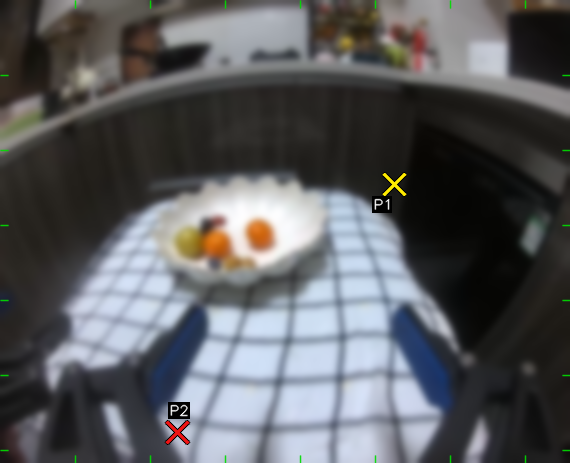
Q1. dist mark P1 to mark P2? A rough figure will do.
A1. ~95 centimetres

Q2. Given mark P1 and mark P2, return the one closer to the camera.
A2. mark P2

